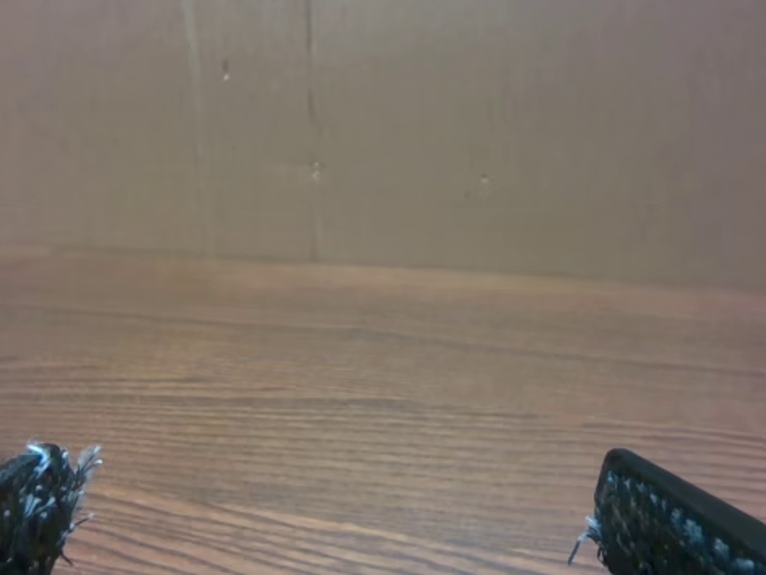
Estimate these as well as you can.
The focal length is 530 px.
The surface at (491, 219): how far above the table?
Roughly 63 mm.
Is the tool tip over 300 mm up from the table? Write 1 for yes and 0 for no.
0.
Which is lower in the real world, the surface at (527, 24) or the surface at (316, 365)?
The surface at (316, 365).
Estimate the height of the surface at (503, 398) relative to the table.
Roughly 0 mm.
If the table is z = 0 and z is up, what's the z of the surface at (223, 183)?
Roughly 95 mm.
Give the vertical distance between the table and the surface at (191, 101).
Roughly 190 mm.
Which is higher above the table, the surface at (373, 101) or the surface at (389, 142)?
The surface at (373, 101).
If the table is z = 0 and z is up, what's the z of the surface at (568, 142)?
Roughly 150 mm.
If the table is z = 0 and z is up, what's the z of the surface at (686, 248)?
Roughly 42 mm.
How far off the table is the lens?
Roughly 258 mm.
